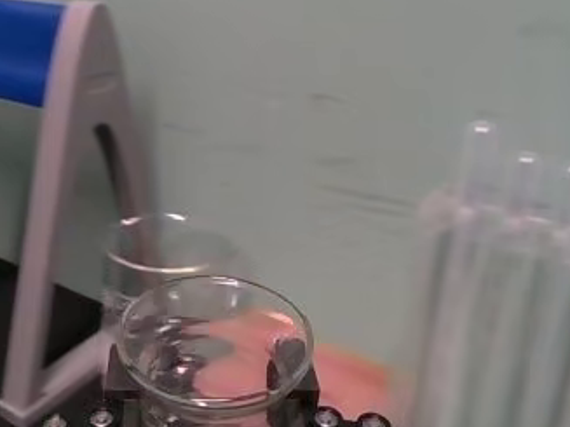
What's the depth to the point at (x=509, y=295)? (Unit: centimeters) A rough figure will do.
Depth: 43 centimeters.
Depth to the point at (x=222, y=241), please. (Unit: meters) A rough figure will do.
It's 0.48 meters away.
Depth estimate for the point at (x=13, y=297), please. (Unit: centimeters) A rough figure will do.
Close to 59 centimeters.
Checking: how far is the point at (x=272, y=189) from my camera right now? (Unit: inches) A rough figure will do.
Somewhere near 19 inches.
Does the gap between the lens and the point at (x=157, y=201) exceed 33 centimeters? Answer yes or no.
yes
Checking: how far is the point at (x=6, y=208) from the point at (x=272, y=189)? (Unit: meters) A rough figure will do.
0.29 meters
